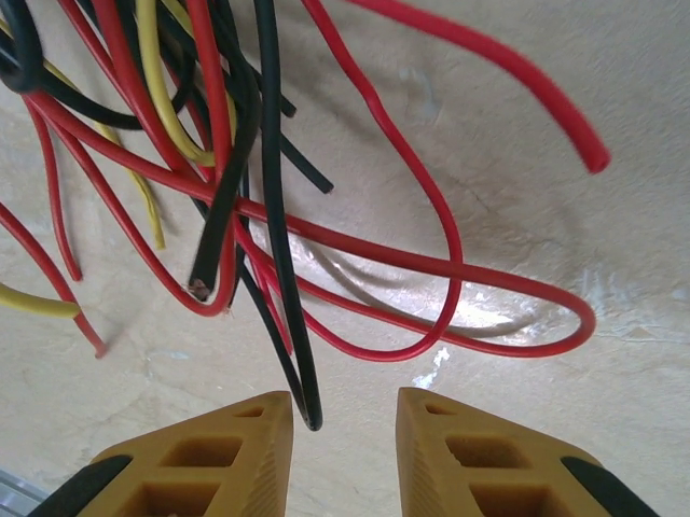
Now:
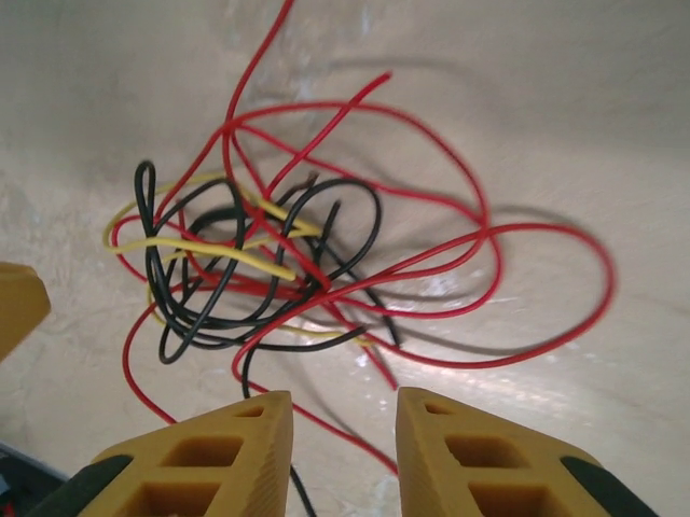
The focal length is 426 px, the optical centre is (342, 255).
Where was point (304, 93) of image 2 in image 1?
out of view
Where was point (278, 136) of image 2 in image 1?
out of view
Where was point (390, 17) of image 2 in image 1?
out of view
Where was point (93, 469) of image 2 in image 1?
on the gripper
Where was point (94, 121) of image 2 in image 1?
out of view
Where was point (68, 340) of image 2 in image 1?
out of view
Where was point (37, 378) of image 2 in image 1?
out of view
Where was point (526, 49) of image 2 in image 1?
out of view
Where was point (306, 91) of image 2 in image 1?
out of view
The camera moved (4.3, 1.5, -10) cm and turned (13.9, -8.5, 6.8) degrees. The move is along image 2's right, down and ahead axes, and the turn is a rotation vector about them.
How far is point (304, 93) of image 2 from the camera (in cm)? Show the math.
Match in image 1: out of view, so can't triangulate
Estimated depth ≈ 20.3 cm
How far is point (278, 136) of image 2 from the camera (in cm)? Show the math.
Match in image 1: out of view, so can't triangulate
Estimated depth ≈ 21.2 cm
